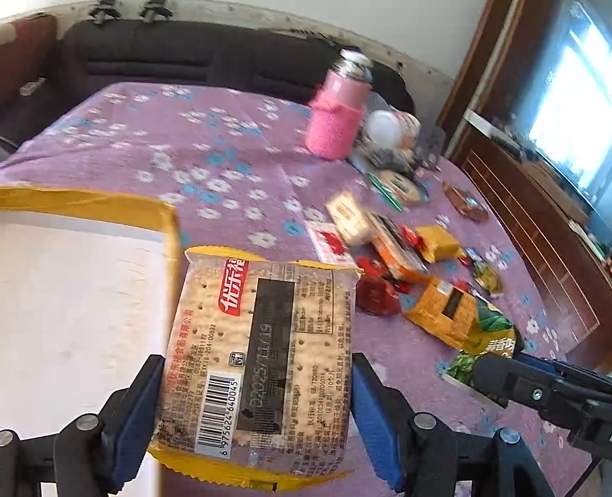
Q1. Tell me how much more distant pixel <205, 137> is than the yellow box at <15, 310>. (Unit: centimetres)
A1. About 29.2 cm.

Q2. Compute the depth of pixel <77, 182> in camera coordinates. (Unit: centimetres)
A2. About 28.6 cm.

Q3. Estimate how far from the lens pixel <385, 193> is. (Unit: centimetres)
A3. I'd say 48.8 cm.

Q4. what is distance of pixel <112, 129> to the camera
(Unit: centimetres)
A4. 40.1 cm or so.

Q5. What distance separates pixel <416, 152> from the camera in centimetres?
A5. Looks like 52.8 cm.

